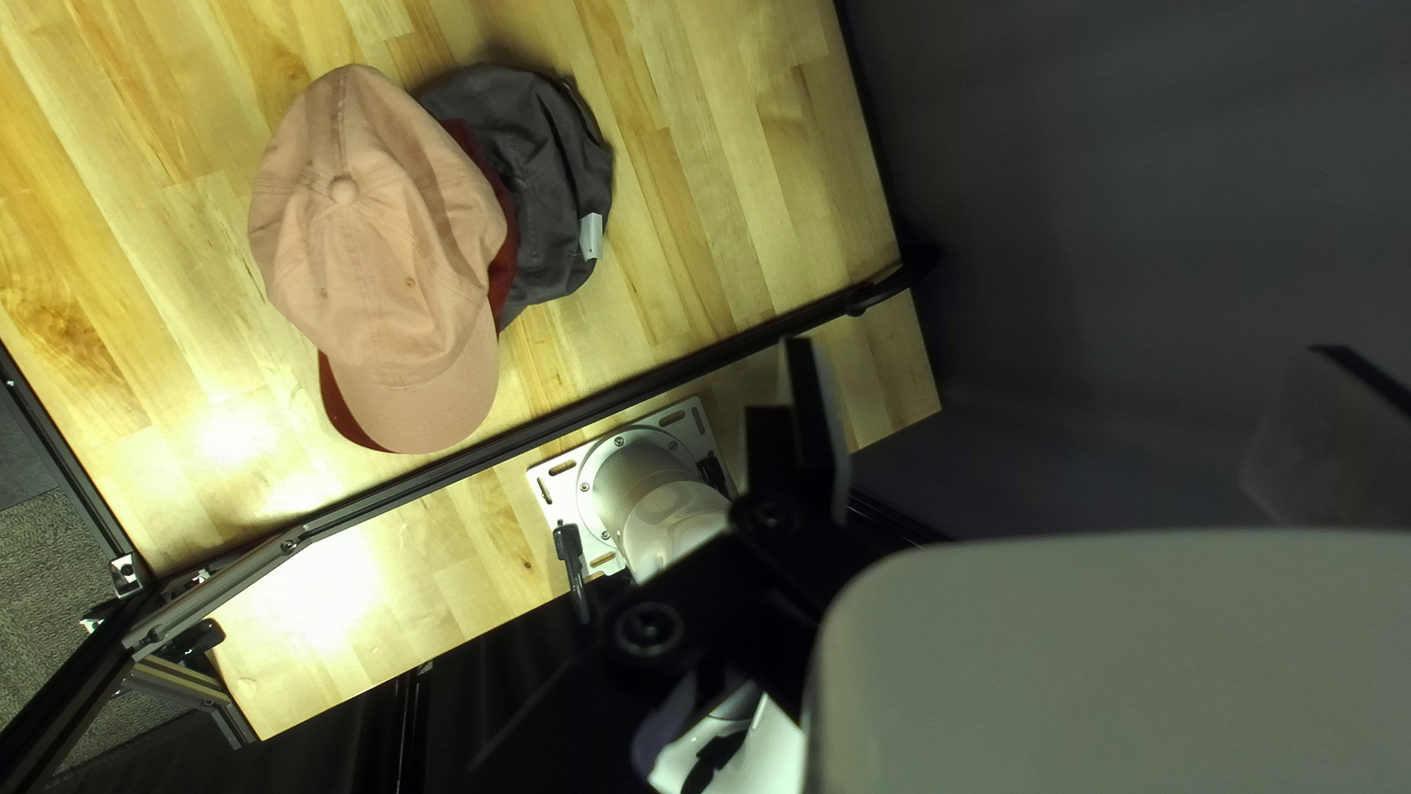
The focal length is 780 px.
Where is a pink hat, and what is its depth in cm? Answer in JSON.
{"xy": [375, 208], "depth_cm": 52.2}
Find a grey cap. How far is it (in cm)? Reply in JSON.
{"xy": [522, 109], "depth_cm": 61.3}
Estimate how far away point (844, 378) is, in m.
0.81
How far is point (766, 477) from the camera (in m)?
0.12
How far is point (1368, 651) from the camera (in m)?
0.07
